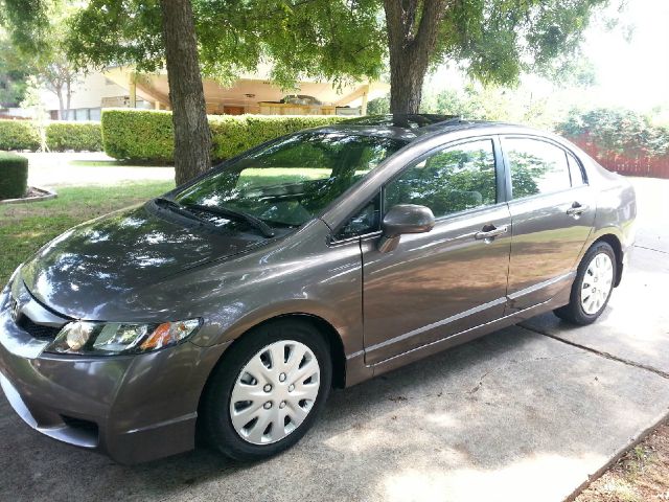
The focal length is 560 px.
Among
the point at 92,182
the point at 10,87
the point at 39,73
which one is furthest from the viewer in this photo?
the point at 10,87

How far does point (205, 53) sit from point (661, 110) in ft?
53.7

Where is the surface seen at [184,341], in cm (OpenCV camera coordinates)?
(-62, 37, 232)

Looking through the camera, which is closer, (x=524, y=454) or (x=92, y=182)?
(x=524, y=454)

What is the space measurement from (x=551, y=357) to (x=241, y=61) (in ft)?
24.5

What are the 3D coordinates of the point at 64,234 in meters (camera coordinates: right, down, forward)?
(-1.61, -0.10, 3.36)

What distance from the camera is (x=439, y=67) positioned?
1145 cm

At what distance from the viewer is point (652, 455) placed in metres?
2.86

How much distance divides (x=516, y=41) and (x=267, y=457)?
35.2 ft

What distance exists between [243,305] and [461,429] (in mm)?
1411

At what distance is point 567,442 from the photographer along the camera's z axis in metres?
2.93

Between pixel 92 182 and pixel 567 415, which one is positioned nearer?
pixel 567 415

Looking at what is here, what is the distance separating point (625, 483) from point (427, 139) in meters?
2.06

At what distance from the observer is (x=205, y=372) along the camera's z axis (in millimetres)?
2383

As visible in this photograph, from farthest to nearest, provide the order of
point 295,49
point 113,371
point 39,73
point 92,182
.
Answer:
point 39,73
point 92,182
point 295,49
point 113,371

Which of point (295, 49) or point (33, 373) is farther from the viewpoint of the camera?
point (295, 49)

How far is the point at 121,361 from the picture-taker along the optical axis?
2234 millimetres

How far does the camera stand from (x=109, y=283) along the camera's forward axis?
8.20 ft

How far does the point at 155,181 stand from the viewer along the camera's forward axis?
45.1 ft

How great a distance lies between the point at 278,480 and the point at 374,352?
2.71 feet

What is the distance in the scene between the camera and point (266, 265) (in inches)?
103

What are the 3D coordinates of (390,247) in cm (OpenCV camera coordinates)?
(29, -2, 297)

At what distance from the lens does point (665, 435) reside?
3.05 m
